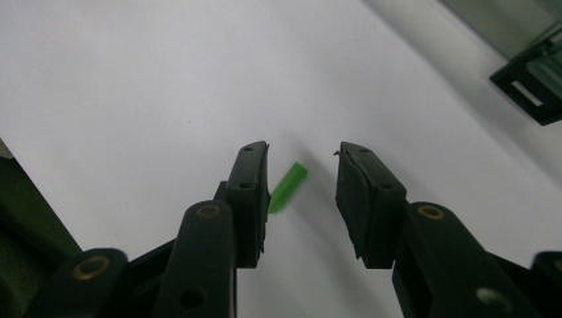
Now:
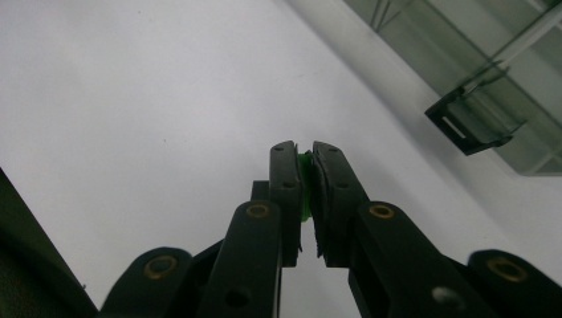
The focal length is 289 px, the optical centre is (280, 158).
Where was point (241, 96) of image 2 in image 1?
[274, 69]
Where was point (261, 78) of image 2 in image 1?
[296, 49]
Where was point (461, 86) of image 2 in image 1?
[547, 40]
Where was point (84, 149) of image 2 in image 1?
[104, 134]
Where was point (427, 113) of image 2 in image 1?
[493, 78]
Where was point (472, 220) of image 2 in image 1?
[547, 201]
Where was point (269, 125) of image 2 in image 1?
[306, 100]
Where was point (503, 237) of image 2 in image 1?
out of view
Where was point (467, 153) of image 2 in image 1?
[543, 122]
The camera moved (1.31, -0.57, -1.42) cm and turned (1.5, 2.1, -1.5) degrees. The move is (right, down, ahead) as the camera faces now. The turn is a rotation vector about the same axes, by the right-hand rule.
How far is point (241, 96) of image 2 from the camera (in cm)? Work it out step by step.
In image 1: (274, 69)
Lens distortion: small
Without the rotation = (274, 69) rotated by (-1.5, -2.1, 1.5) degrees = (266, 77)
Disparity in x = 266 - 241 = 25 px
Pixels from centre = 266 - 280 = -14 px
Depth = (focal length * move right - pixels from centre * move ahead) / disparity = (289 * 1.31 - (-14) * (-1.42)) / 25 = (378.59 - 19.88) / 25 = 358.71 / 25 = 14.3 cm
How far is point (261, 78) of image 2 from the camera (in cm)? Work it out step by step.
In image 1: (296, 49)
Lens distortion: small
Without the rotation = (296, 49) rotated by (-1.5, -2.1, 1.5) degrees = (288, 58)
Disparity in x = 288 - 261 = 27 px
Pixels from centre = 288 - 280 = 8 px
Depth = (focal length * move right - pixels from centre * move ahead) / disparity = (289 * 1.31 - 8 * (-1.42)) / 27 = (378.59 - (-11.36)) / 27 = 389.95 / 27 = 14.4 cm
